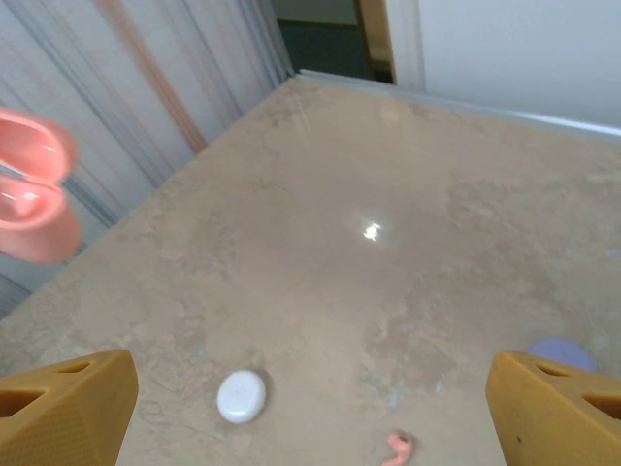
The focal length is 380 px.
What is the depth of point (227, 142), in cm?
71.7
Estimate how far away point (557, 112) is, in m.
0.58
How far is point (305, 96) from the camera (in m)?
0.74
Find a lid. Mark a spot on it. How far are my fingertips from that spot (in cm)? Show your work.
Where the fingertips would meet: at (311, 368), depth ≈ 9.4 cm
Lid: at (243, 388), depth ≈ 37.6 cm
Forward = object depth - fingertip depth = 37.6 - 9.4 = 28.2 cm
Right of the fingertips ≈ -6.5 cm
Down from the fingertips ≈ 12.2 cm
Total distance = sqrt(forward^2 + right^2 + down^2) = sqrt(28.2^2 + (-6.5)^2 + 12.2^2) = 31.4 cm
